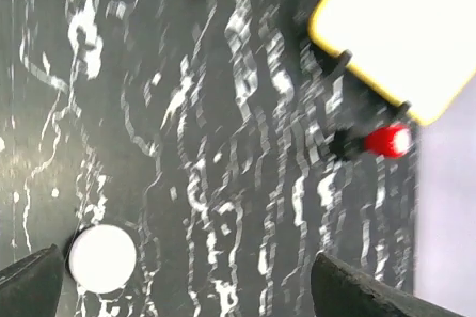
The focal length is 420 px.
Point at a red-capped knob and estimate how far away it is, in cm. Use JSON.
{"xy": [391, 140], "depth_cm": 43.8}
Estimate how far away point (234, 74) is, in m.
0.396
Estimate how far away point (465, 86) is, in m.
0.610
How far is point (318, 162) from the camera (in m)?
0.481
